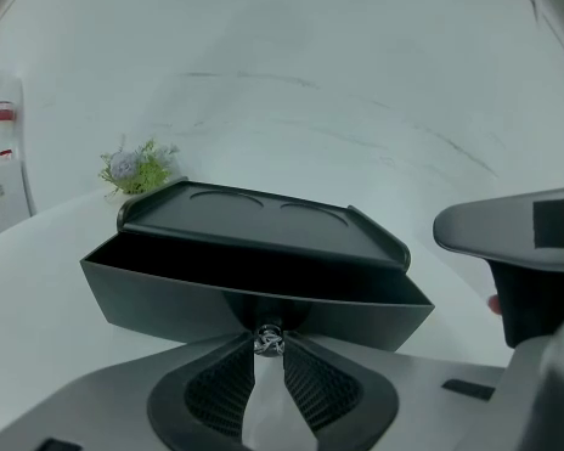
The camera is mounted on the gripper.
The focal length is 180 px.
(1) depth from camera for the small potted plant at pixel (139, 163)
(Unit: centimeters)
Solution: The small potted plant at pixel (139, 163) sits about 31.3 centimeters away.
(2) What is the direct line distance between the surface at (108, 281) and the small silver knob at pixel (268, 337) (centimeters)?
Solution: approx 10.6 centimeters
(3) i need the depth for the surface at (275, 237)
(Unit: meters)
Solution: Maybe 0.135 meters.
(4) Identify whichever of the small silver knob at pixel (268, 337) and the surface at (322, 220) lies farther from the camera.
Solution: The farther one is the surface at (322, 220).
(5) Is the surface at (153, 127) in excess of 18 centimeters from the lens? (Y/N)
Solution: Y.
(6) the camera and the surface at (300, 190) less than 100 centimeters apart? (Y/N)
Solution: Y.
